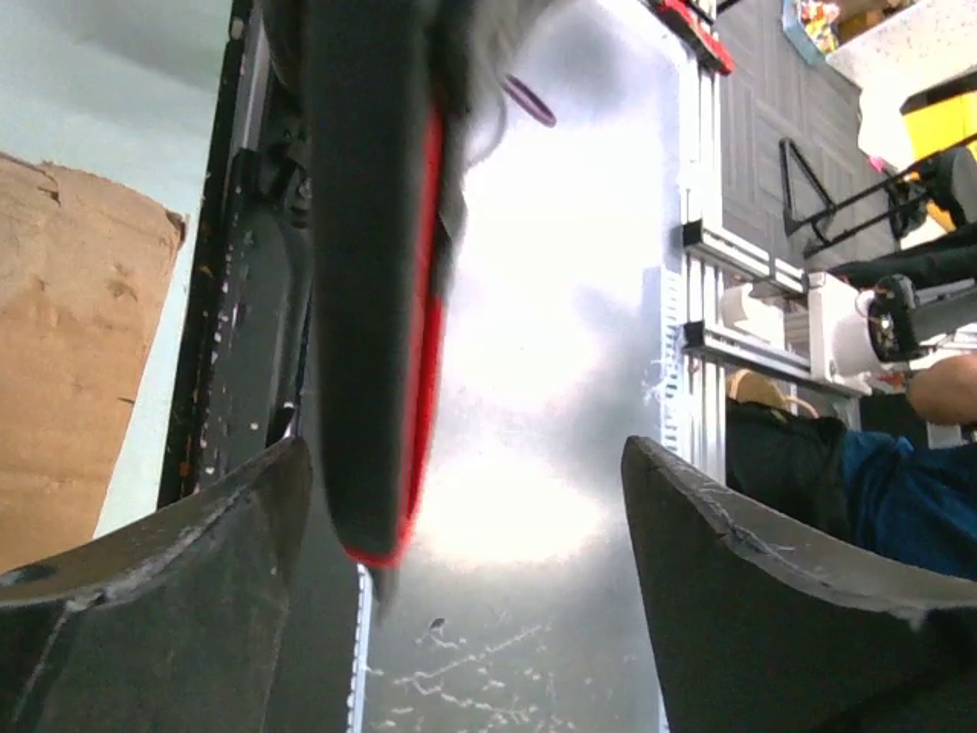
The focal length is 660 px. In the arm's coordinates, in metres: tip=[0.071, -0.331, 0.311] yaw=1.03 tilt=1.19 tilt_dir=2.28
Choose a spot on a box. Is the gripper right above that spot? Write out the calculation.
Box: pixel (2, 255)
Where the gripper would land: (148, 475)
Error right in the picture ≈ -0.087 m
Error up in the picture ≈ 0.050 m
Picture right, in the arm's axes = (cos(yaw), sin(yaw)) = (cos(1.03), sin(1.03)) = (0.515, 0.857)
Picture up, in the arm's axes = (-sin(yaw), cos(yaw)) = (-0.857, 0.515)
Move = error right × picture right + error up × picture up = -0.087 × (0.515, 0.857) + 0.050 × (-0.857, 0.515) = (-0.088, -0.049) m
New position = tip + move = (0.071, -0.331) + (-0.088, -0.049) = (-0.017, -0.380) m
Distance to move = √((-0.088)² + (-0.049)²) = 0.101 m
Lined up (within 0.02 m)? 0.101 ≥ 0.02, so no
